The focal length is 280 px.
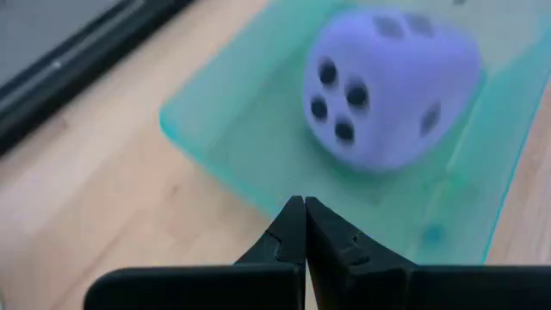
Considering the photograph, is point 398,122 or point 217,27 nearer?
point 398,122

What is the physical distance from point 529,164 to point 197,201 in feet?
0.884

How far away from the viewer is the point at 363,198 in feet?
0.688

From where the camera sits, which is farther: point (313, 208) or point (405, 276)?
point (313, 208)

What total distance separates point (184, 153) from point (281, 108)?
8.7 centimetres

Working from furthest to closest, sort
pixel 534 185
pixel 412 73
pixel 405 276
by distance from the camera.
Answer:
pixel 534 185 > pixel 412 73 > pixel 405 276

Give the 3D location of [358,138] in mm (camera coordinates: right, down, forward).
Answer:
(47, -12, 161)

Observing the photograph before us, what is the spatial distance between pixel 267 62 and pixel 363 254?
22.2 cm

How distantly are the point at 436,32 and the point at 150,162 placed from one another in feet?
0.675

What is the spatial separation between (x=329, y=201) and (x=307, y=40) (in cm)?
15.6

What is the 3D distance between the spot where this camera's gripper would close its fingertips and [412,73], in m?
0.084

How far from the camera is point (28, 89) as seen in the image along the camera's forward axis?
0.217 metres

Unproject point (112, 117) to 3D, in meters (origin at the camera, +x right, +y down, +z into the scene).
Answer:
(-0.136, -0.033, 0.228)

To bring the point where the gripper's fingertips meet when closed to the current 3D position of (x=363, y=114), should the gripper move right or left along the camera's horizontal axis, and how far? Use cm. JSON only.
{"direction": "right", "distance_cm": 3.7}

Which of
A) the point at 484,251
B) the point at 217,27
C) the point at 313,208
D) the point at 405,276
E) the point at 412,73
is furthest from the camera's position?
the point at 217,27

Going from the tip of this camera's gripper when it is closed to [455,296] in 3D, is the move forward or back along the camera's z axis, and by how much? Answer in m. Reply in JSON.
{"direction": "back", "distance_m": 0.074}

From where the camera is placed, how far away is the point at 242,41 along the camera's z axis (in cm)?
26.2

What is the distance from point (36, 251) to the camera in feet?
0.612

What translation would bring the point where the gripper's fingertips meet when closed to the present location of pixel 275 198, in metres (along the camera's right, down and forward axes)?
(-0.012, 0.011, 0.098)

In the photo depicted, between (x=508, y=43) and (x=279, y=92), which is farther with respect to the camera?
(x=508, y=43)

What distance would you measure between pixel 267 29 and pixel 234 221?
18.4 centimetres

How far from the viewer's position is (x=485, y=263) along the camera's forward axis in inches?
7.72

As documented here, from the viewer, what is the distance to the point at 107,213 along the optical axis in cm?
19.8

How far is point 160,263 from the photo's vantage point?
187 mm

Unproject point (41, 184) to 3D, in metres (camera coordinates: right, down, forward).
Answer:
(-0.175, 0.020, 0.204)

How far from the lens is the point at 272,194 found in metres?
0.209

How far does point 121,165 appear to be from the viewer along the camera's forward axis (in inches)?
8.37
